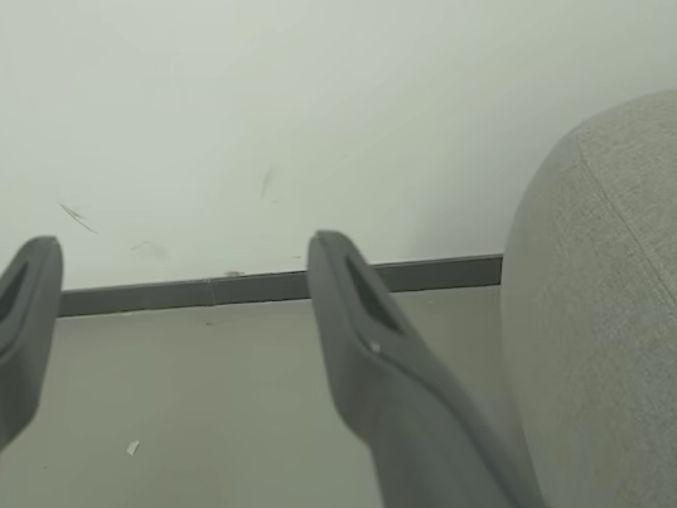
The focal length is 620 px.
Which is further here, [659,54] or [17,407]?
[659,54]

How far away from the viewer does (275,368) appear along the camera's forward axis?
2.551 feet

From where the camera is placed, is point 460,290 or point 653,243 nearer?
point 653,243

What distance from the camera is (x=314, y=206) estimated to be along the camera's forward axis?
776mm

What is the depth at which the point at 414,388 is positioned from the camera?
3.31 inches

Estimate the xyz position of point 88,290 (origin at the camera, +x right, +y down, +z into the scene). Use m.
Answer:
(-0.351, 0.055, 0.854)

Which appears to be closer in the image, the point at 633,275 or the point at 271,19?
the point at 633,275

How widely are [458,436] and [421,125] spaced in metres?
0.659

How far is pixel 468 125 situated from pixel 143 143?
355 millimetres

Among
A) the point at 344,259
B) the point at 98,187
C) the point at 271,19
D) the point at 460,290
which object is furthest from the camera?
the point at 460,290

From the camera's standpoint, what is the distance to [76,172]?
73.0cm

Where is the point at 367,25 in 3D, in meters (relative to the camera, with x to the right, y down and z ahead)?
(0.028, -0.224, 0.641)

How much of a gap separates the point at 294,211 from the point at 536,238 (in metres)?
0.355

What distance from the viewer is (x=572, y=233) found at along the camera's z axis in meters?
0.429

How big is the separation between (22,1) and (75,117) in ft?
0.467

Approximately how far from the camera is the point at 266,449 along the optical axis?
2.241 ft

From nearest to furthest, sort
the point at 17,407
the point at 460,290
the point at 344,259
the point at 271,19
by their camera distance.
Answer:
the point at 17,407
the point at 344,259
the point at 271,19
the point at 460,290

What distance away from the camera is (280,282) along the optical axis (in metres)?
0.851

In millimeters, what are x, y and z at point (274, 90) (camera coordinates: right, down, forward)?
(-67, -177, 679)

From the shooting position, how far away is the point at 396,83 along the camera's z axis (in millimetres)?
682

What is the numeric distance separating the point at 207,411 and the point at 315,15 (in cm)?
45.0

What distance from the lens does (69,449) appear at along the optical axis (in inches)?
27.12

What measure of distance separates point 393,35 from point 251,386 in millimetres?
416
